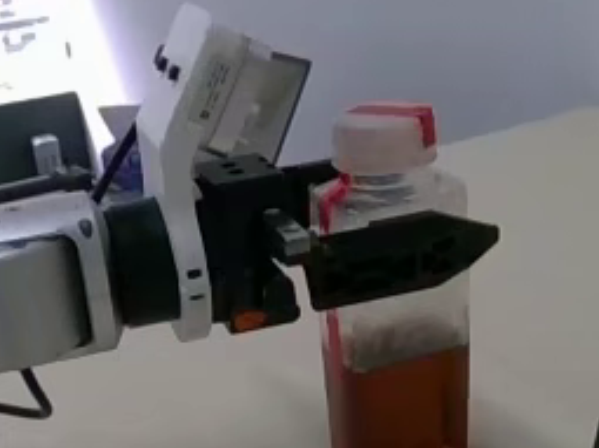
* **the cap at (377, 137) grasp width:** 2.7cm
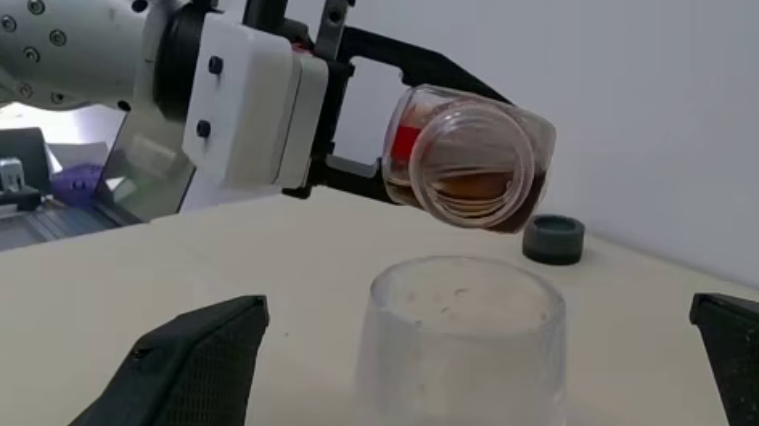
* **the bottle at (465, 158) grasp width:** 5.7cm
